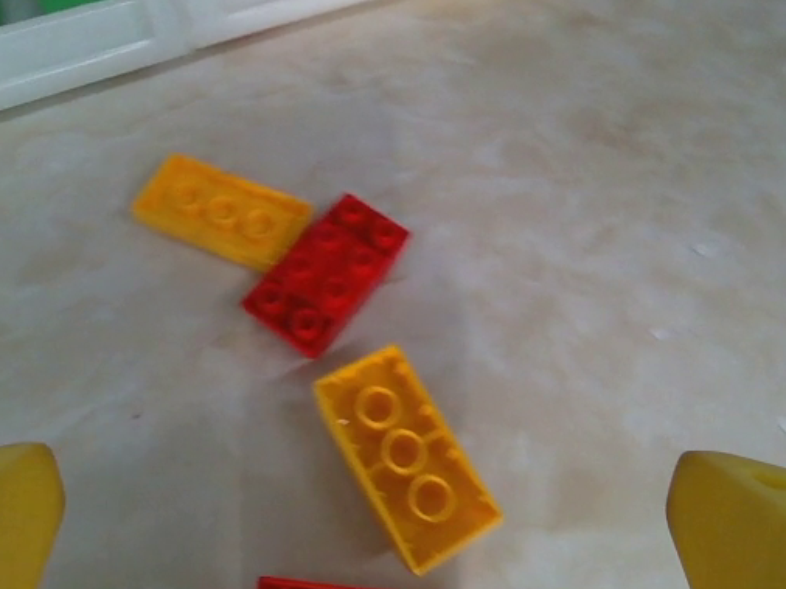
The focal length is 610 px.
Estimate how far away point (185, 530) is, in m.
0.192
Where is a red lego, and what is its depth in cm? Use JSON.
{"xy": [325, 272], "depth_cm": 22.2}
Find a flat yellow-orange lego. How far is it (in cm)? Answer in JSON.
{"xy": [219, 210], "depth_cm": 24.3}
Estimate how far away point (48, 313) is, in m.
0.225
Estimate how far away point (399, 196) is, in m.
0.267
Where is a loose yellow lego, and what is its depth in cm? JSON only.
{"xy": [406, 456], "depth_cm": 19.2}
